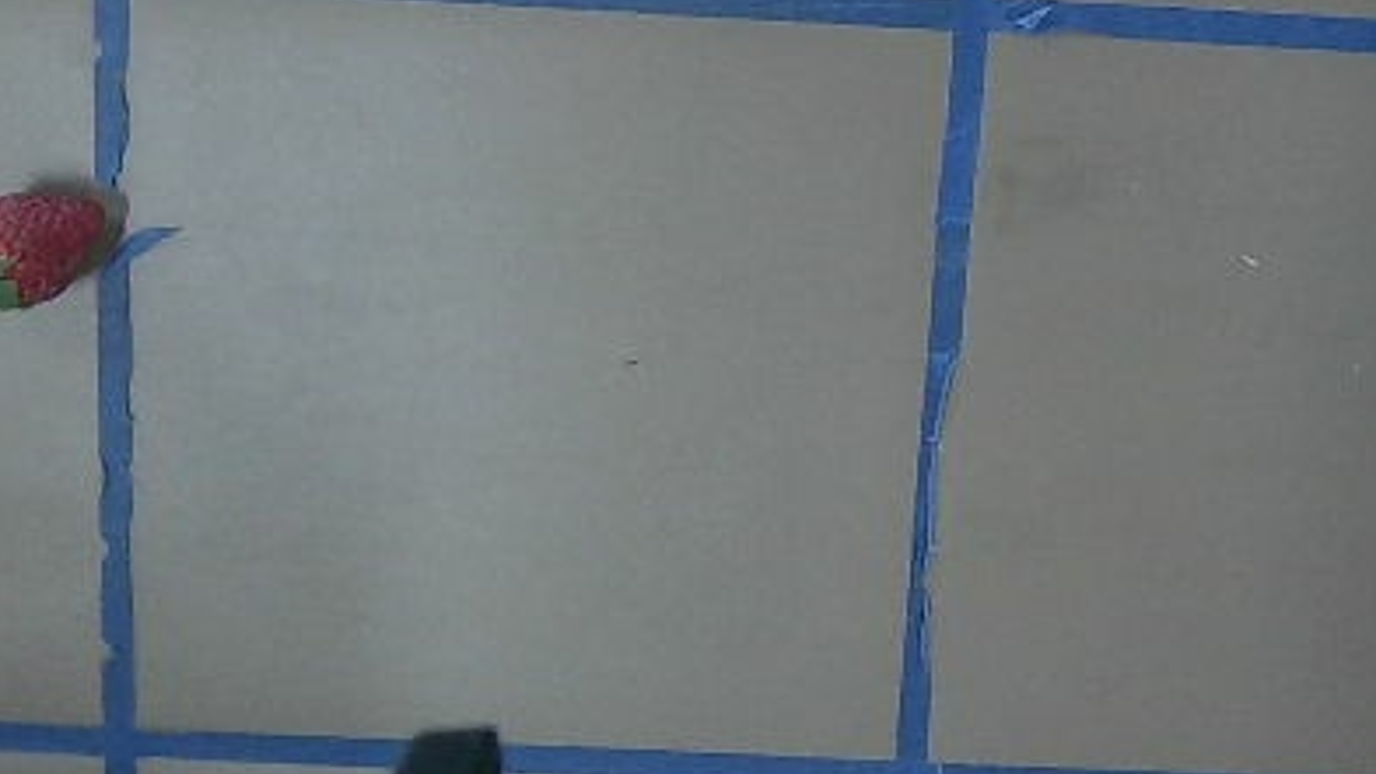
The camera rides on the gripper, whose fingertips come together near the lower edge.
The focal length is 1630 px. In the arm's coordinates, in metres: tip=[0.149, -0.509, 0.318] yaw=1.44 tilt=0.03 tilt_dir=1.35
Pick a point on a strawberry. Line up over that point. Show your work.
Strawberry: pixel (26, 246)
Where the gripper would land: (882, 255)
Offset right in the image ~ -0.235 m
Offset up in the image ~ 0.013 m
Image right, in the arm's axes = (cos(yaw), sin(yaw)) = (cos(1.44), sin(1.44)) = (0.130, 0.991)
Image up, in the arm's axes = (-sin(yaw), cos(yaw)) = (-0.991, 0.130)
Move = offset right * image right + offset up * image up = -0.235 * (0.130, 0.991) + 0.013 * (-0.991, 0.130) = (-0.043, -0.231) m
Goal = tip + move = (0.149, -0.509) + (-0.043, -0.231) = (0.106, -0.740) m
Distance to move = sqrt((-0.043)**2 + (-0.231)**2) = 0.235 m
Lined up before the move (within 0.02 m)? 0.235 >= 0.02, so no
